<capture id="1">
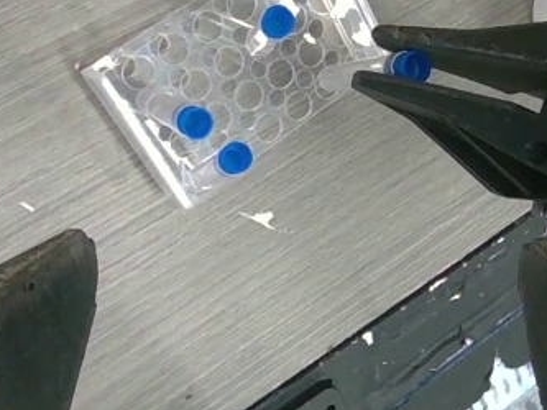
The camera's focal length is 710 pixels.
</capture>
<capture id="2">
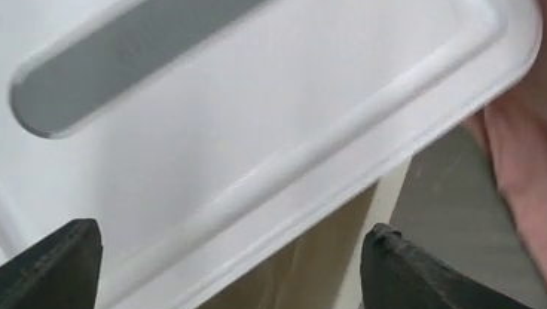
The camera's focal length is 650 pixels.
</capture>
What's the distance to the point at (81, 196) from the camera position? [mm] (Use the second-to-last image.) Estimated at 346 mm.
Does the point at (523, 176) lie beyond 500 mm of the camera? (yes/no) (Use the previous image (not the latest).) no
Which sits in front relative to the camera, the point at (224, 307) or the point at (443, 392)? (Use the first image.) Looks like the point at (224, 307).
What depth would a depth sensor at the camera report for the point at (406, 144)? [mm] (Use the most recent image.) The depth is 290 mm.
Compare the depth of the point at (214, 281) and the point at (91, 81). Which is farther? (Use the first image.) It would be the point at (214, 281).
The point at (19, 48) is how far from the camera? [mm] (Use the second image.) The depth is 272 mm.
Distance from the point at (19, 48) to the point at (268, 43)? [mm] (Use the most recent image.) Straight line: 108 mm.
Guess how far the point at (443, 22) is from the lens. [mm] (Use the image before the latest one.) 408 mm from the camera.
